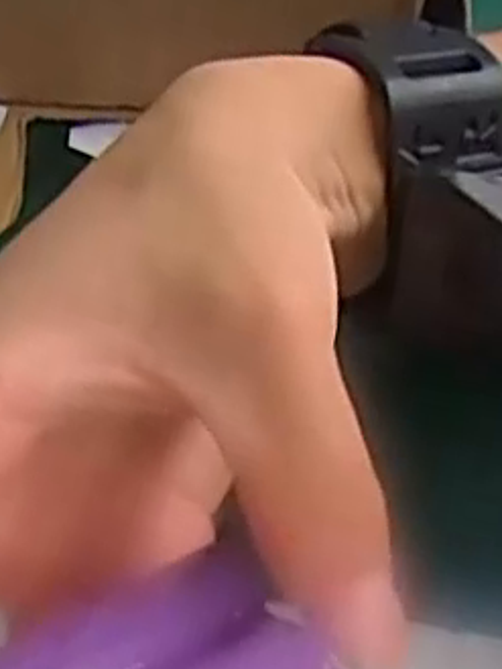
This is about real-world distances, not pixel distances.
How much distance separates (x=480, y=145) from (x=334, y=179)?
0.037 metres

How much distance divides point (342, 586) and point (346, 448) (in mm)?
21

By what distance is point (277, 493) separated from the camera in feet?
0.616

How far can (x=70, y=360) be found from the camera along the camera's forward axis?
0.619 feet

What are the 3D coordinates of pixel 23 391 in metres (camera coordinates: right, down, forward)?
(-0.034, 0.008, 0.185)

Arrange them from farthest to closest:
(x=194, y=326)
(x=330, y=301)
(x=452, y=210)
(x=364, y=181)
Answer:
(x=364, y=181)
(x=452, y=210)
(x=330, y=301)
(x=194, y=326)

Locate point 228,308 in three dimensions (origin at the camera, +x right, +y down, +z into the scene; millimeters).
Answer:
(-4, -4, 194)

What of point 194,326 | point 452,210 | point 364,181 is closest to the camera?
point 194,326

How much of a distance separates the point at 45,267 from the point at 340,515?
60 millimetres

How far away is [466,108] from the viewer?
0.882 ft

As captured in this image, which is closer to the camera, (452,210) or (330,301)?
(330,301)

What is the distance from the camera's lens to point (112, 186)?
21.1 centimetres

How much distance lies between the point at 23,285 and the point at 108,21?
0.170 m

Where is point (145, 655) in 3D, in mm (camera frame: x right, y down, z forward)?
(-16, 47, 185)

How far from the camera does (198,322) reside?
19.3 centimetres

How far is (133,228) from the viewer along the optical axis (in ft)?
0.662

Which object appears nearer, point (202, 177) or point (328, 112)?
point (202, 177)

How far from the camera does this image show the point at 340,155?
0.255 metres

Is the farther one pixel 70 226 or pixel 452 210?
pixel 452 210

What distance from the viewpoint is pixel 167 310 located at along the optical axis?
19.4 cm

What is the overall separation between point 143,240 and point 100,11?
16.3 cm

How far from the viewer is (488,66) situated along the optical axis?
27.5 centimetres

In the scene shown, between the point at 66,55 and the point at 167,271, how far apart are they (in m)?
0.181
